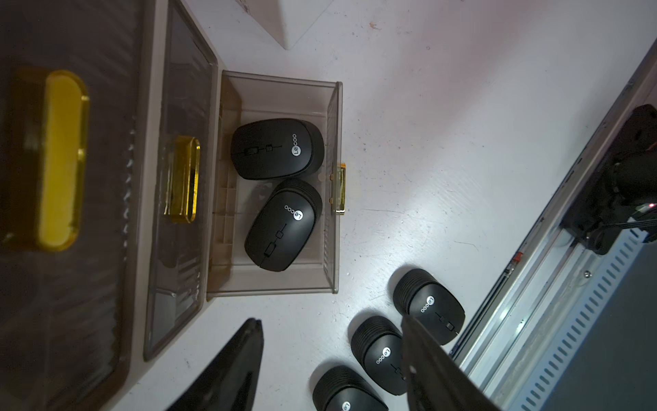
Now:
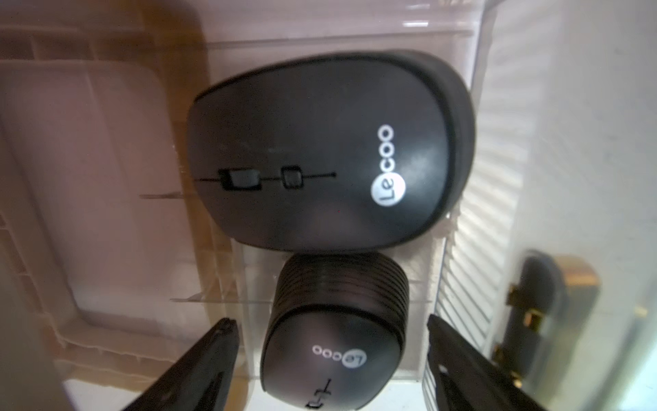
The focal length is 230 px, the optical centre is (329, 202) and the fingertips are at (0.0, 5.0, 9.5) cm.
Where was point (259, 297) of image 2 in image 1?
[245, 210]
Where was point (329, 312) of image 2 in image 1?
[290, 192]
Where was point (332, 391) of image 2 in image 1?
[284, 231]
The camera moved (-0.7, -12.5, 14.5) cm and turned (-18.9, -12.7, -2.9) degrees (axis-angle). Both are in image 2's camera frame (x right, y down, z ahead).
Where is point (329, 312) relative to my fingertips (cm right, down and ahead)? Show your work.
In image 1: (290, 192)
Lens distortion: small
With the camera's turn undone = (290, 192) rotated by (18.9, 12.7, 2.9) degrees = (343, 111)
Parallax in y = 111 - 312 = -201 px
Pixels from centre = 111 - 202 = -91 px
Depth = (focal length · move down - pixels from centre · move ahead) / parallax = (230 · (-12.5) - (-91) · 14.5) / (-201) = (-2875 - (-1319.5)) / (-201) = -1555.5 / (-201) = 7.7 cm
Right of the camera ≈ 0.0 cm
Down from the camera ≈ 3.5 cm
From the fingertips = (right, down, depth) - fingertips = (0.0, 3.5, 7.7) - (0.0, 5.0, 9.5) = (0.0, -1.5, -1.8) cm
Between the fingers? no
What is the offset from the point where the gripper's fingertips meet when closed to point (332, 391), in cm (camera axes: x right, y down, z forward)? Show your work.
In image 1: (284, 231)
Lens distortion: small
With the camera's turn undone = (284, 231) rotated by (18.9, 12.7, 2.9) degrees = (336, 153)
Parallax in y = 153 - 391 = -238 px
Pixels from centre = 153 - 202 = -49 px
Depth = (focal length · move down - pixels from centre · move ahead) / parallax = (230 · (-12.5) - (-49) · 14.5) / (-238) = (-2875 - (-710.5)) / (-238) = -2164.5 / (-238) = 9.1 cm
Right of the camera ≈ 0.1 cm
Down from the camera ≈ 7.1 cm
From the fingertips = (right, down, depth) - fingertips = (0.1, 7.1, 9.1) - (0.0, 5.0, 9.5) = (0.1, 2.1, -0.4) cm
Between the fingers? maybe
